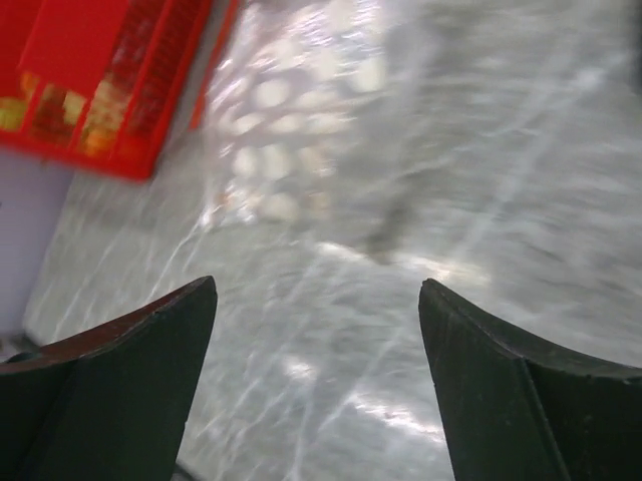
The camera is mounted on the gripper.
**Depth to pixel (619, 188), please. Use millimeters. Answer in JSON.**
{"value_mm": 267}

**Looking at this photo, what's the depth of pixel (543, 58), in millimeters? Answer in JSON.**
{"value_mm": 315}

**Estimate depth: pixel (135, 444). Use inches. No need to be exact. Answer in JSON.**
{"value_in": 4}

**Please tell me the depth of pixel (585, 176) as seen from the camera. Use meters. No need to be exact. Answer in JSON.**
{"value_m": 0.28}

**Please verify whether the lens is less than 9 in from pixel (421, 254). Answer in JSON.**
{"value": false}

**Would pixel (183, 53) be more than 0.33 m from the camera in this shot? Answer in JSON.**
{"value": true}

